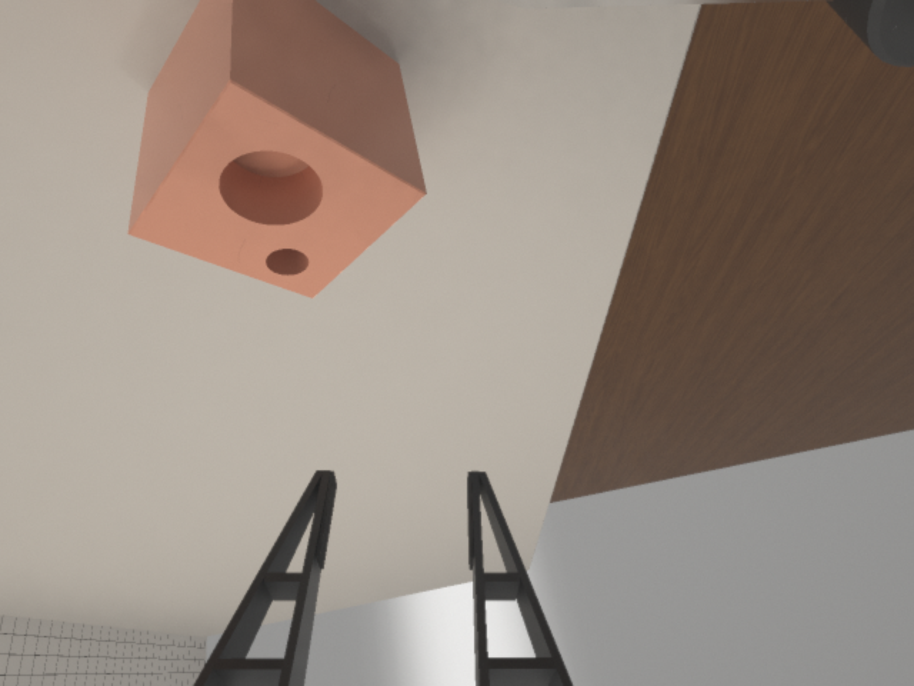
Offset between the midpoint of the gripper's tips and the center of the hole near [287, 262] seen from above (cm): 3.4
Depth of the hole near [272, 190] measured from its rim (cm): 2.2
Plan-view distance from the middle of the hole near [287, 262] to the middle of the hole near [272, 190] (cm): 3.3
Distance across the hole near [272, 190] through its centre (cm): 3.0
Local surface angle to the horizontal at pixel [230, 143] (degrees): 0
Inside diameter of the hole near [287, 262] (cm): 1.4
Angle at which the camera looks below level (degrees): 30
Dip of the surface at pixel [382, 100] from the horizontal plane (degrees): 90
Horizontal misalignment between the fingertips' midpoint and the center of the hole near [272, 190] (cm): 3.1
